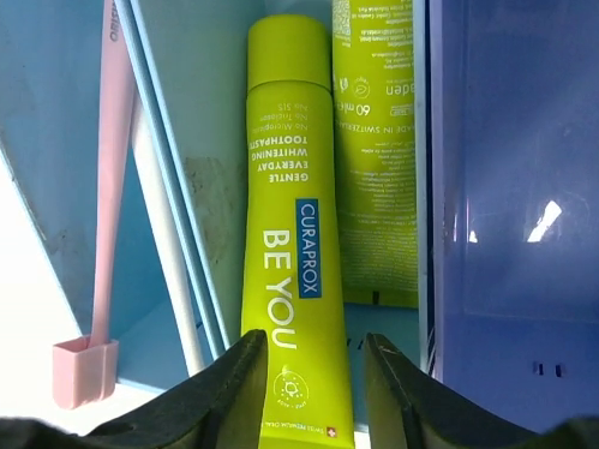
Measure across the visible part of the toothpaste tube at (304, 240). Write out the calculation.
True span ≈ 3.1 cm
Endpoints: (247, 244), (338, 239)
Span in the image = √((338 - 247)² + (244 - 239)²) = 91 px
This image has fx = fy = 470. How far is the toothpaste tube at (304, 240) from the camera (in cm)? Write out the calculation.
Depth = focal length × true span / span in the image = 470 × 3.1 / 91 = 16.0 cm
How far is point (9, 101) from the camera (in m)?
0.163
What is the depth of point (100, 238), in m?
0.188
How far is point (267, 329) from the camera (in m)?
0.161
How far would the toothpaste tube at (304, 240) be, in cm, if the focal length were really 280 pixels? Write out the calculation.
Depth = focal length × true span / span in the image = 280 × 3.1 / 91 = 9.5 cm
